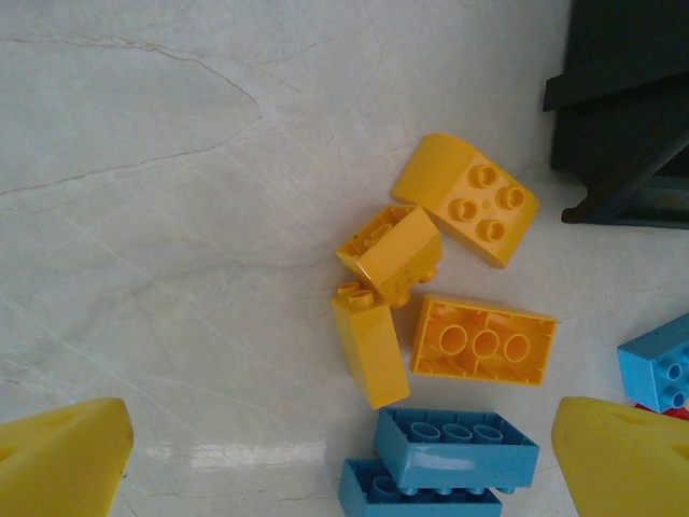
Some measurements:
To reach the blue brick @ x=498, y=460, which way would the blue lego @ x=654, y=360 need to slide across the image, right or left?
left

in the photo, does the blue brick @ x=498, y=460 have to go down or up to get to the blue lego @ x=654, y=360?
up

